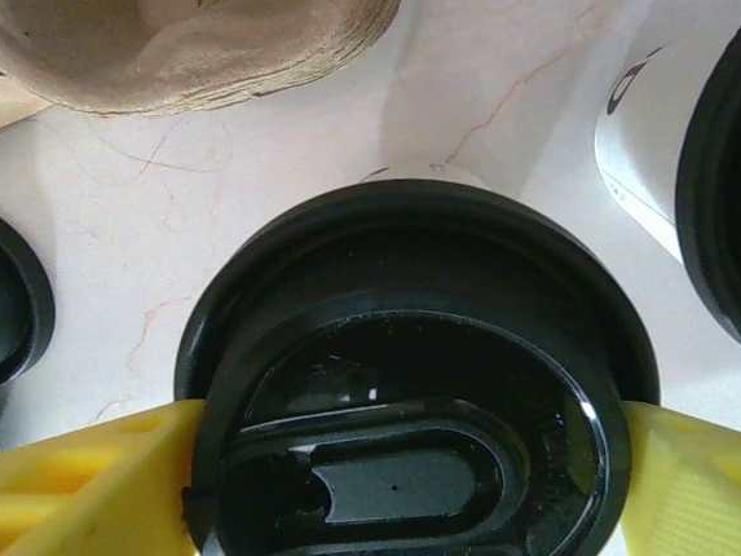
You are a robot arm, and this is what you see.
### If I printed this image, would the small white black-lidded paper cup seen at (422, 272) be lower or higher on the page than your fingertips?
higher

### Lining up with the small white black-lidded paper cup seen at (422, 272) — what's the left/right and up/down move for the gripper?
0.1 cm to the right, then 3.6 cm up

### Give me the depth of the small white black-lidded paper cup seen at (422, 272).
7.3 cm

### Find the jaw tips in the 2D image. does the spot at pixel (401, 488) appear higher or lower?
lower

